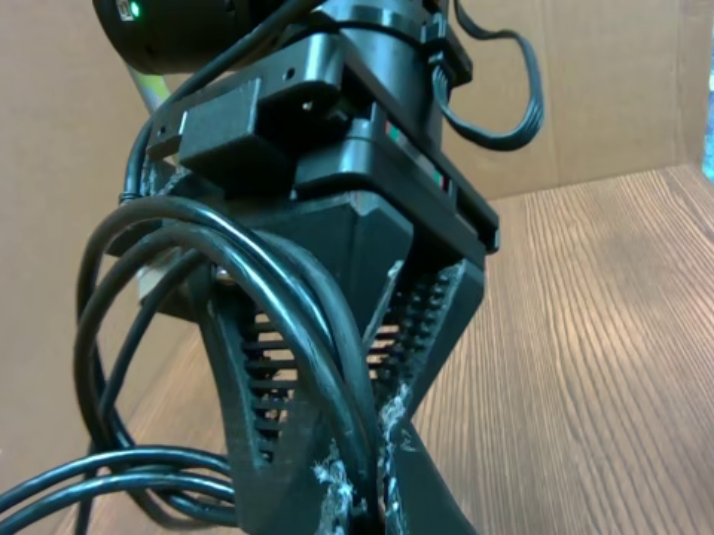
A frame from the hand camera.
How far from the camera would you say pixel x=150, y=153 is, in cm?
That's 13.5cm.
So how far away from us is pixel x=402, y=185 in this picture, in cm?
11.0cm or so.
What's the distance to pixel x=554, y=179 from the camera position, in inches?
Close to 30.6in.
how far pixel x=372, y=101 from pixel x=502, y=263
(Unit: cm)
That's roughly 59.4cm.
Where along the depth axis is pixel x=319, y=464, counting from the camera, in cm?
7.2cm or so.
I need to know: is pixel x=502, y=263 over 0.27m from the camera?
Yes.
